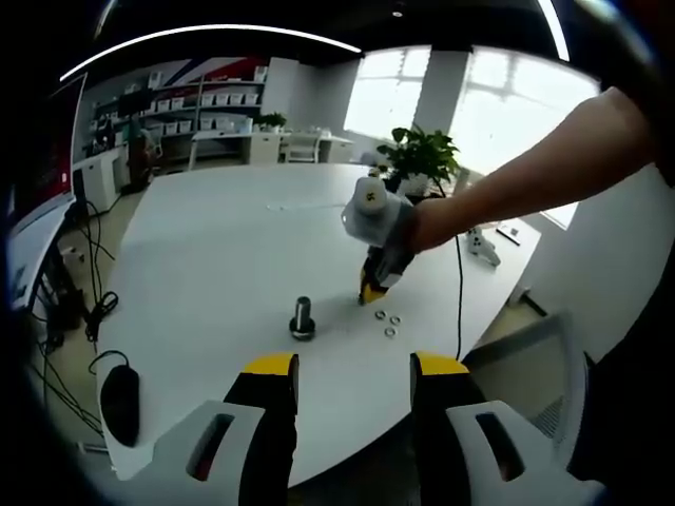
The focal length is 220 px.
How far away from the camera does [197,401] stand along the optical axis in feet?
0.576

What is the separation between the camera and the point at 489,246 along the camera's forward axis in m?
0.635

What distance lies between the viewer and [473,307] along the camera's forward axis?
0.436 m

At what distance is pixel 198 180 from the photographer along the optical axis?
0.719 metres

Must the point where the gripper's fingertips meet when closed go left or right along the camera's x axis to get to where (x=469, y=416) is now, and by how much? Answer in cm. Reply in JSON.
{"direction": "right", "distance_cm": 4.2}

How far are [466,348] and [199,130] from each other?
5542 mm

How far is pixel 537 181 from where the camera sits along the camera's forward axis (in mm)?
177

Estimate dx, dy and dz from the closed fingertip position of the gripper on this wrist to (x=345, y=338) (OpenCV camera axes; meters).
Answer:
(-0.007, 0.071, 0.190)

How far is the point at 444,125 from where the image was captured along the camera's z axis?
89.71 inches

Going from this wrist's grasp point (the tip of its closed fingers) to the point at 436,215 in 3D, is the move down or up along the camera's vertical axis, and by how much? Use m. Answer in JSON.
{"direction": "up", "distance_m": 0.101}

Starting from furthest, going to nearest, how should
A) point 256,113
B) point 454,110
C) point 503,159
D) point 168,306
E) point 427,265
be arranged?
point 256,113
point 454,110
point 503,159
point 427,265
point 168,306

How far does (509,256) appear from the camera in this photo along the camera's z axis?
2.467ft

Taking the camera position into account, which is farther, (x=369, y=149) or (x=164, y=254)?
(x=369, y=149)

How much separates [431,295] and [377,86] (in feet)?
13.481

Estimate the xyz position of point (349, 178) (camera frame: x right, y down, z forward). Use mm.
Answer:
(-10, -388, 1064)

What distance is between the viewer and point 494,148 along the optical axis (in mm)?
1981

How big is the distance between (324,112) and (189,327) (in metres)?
5.373

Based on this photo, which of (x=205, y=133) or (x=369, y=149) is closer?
(x=205, y=133)

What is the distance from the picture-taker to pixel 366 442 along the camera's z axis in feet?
0.624

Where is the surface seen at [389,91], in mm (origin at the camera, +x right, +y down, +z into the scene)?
(639, -2782, 2959)

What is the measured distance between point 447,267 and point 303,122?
5.588 m

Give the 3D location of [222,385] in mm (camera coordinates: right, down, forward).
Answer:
(-159, 157, 206)

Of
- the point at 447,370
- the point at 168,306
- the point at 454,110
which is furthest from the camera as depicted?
the point at 454,110

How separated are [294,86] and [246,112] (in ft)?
4.350

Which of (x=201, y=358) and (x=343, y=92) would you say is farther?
(x=343, y=92)

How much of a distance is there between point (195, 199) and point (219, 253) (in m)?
0.345

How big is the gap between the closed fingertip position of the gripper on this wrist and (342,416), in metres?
0.165
